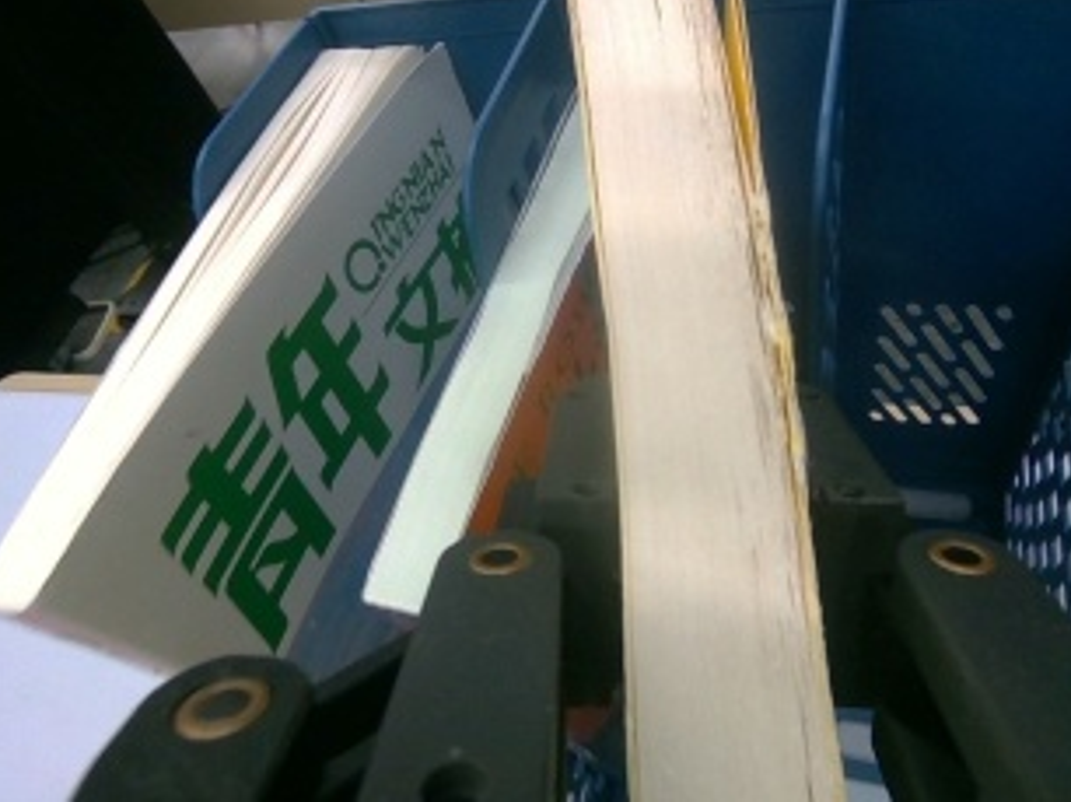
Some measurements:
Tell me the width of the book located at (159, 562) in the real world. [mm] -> Around 80 mm
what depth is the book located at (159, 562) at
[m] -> Around 0.170 m
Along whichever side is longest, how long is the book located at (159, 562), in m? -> Around 0.188 m
